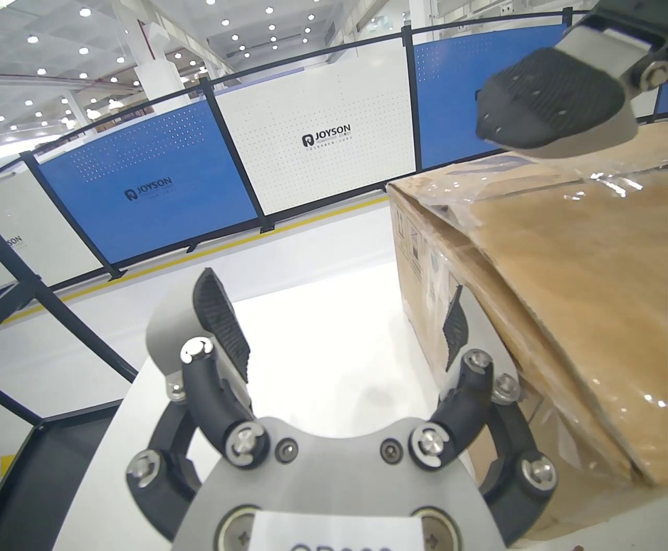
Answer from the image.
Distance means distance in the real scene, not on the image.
the spot at (503, 297) to the spot at (461, 23) dist	2.63 metres
farther target (the spot at (71, 387), the spot at (461, 23))	the spot at (461, 23)
closer to viewer the spot at (129, 122) vs the spot at (192, 253)	the spot at (129, 122)
closer one (the spot at (378, 137), the spot at (503, 297))	the spot at (503, 297)
distance camera to the spot at (411, 117)	2.02 metres
